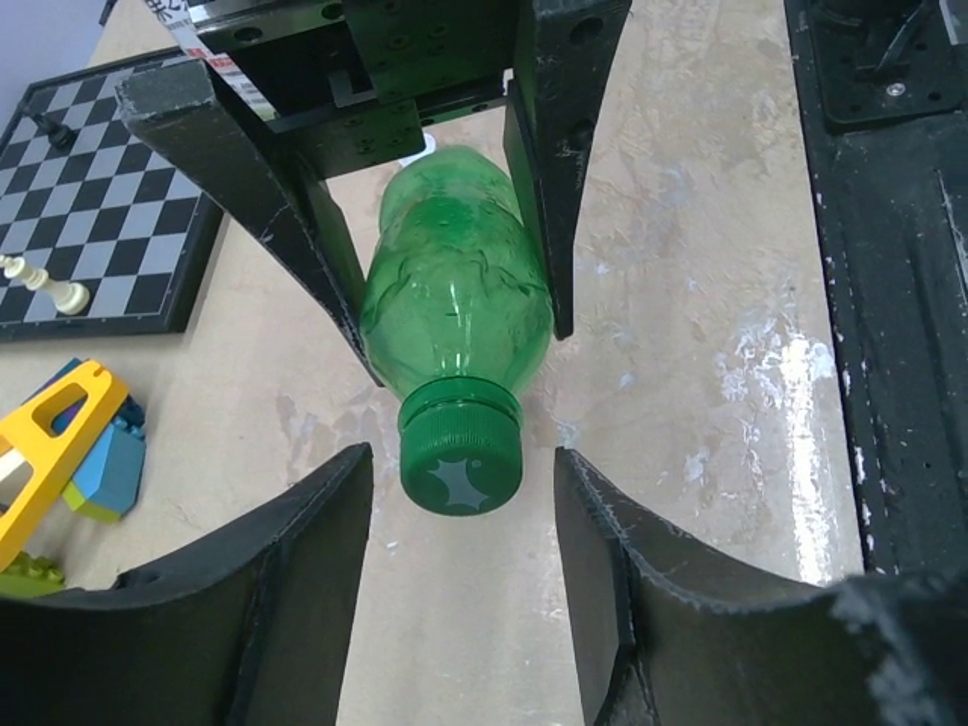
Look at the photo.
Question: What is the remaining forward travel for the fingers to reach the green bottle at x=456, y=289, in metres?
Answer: Approx. 0.043 metres.

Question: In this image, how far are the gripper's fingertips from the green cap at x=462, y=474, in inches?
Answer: 0.5 inches in a straight line.

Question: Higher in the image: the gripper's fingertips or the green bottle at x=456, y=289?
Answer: In the image, the green bottle at x=456, y=289 appears higher than the gripper's fingertips.

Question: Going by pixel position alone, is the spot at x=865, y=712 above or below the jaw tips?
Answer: In the image, the spot at x=865, y=712 is below the jaw tips.

